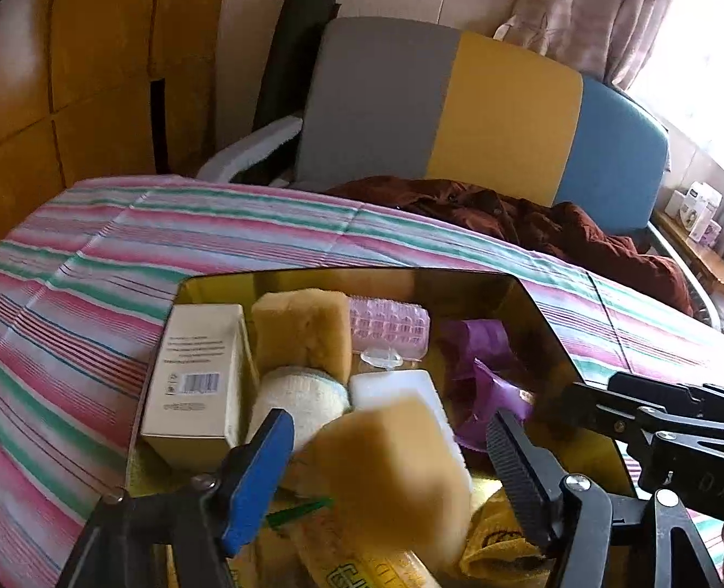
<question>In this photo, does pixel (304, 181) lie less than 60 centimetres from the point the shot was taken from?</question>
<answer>No</answer>
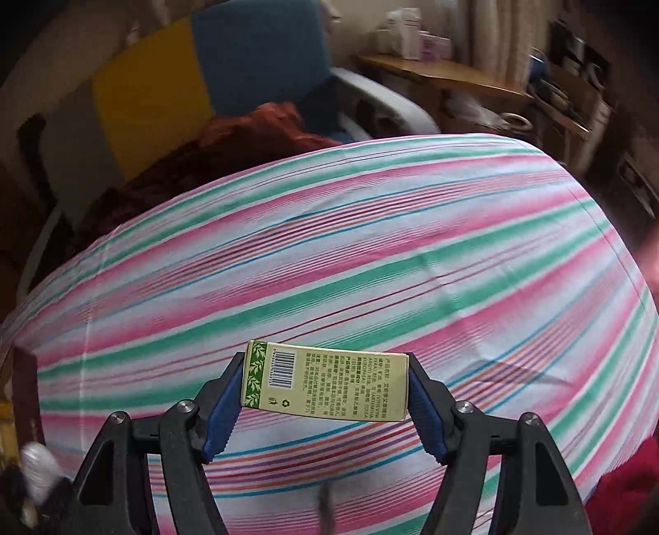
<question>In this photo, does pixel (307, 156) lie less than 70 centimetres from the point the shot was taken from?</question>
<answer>Yes</answer>
